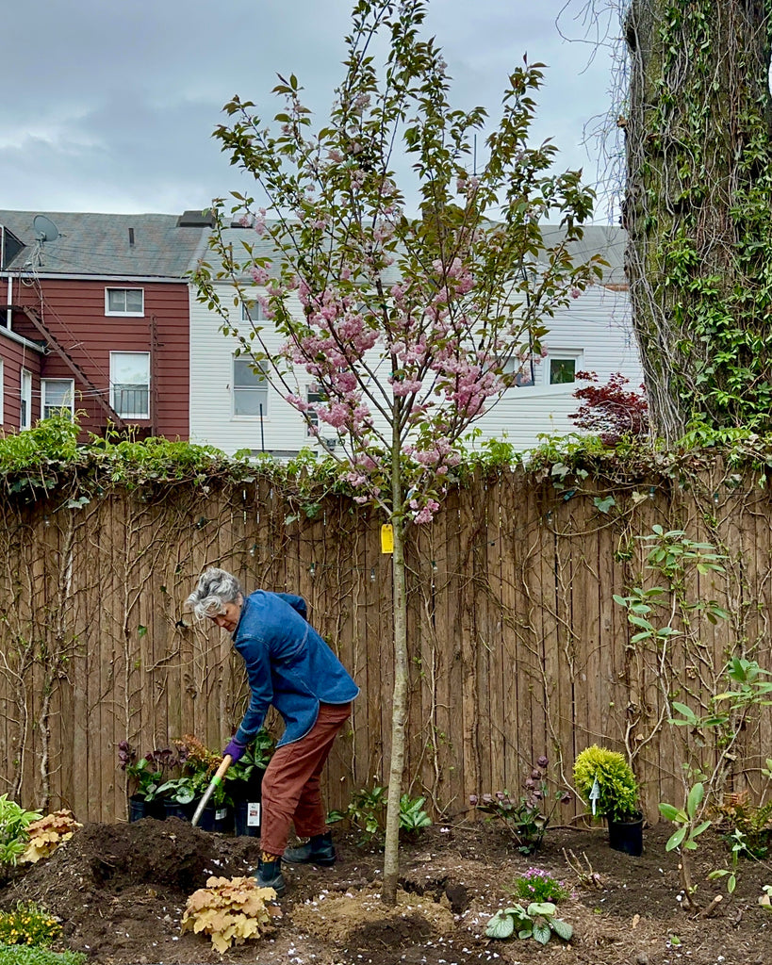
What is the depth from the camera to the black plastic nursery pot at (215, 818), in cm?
458.2
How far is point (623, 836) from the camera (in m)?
4.363
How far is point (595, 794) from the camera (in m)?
4.285
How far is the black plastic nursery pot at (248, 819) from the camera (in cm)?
457.0
